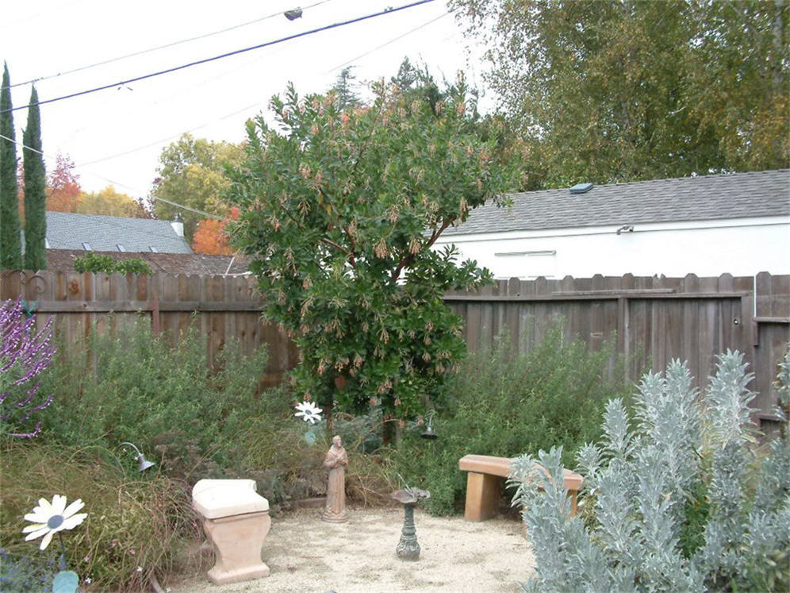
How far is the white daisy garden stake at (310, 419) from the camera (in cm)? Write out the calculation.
Edges: (297, 402), (315, 442)
Actual size: about 37.1 cm
Size in the image = sqrt((315 - 297)^2 + (442 - 402)^2) = 44 px
Focal length: about 730 px
Depth = focal length * actual size / size in the image = 730 * 37.1 / 44 = 615.5 cm
